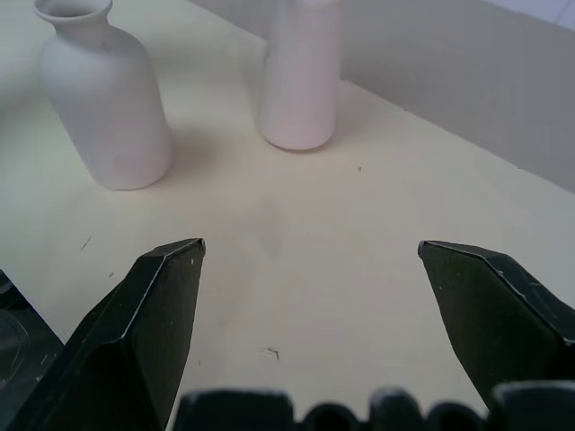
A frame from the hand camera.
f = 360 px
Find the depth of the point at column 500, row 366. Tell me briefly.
The point at column 500, row 366 lies at roughly 6.9 centimeters from the camera.
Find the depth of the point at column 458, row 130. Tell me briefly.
The point at column 458, row 130 lies at roughly 41.5 centimeters from the camera.
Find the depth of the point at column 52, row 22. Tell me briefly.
The point at column 52, row 22 lies at roughly 21.1 centimeters from the camera.
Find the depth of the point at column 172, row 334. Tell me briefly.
The point at column 172, row 334 lies at roughly 7.6 centimeters from the camera.
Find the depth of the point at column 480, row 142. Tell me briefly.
The point at column 480, row 142 lies at roughly 41.1 centimeters from the camera.
